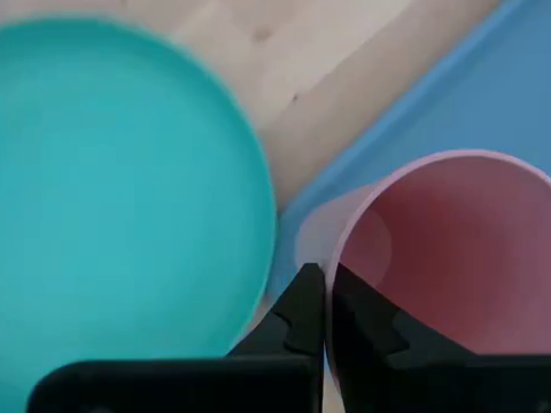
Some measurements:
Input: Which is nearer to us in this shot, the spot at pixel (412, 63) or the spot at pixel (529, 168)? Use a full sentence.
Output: Weighing the spot at pixel (412, 63) against the spot at pixel (529, 168) for camera distance, the nearer is the spot at pixel (529, 168).
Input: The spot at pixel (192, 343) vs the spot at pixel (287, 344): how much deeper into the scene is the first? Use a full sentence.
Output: Seen from the camera, the spot at pixel (192, 343) lies further off than the spot at pixel (287, 344) by about 7.1 inches.
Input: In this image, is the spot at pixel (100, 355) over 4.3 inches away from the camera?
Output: yes
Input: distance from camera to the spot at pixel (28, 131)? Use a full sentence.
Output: The distance from the camera to the spot at pixel (28, 131) is 10.1 inches.
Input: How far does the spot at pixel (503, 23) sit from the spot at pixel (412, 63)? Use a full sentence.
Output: Between the spot at pixel (412, 63) and the spot at pixel (503, 23), the distance is 2.5 inches.
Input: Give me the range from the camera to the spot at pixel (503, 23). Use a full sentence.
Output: The distance between the lens and the spot at pixel (503, 23) is 9.9 inches.
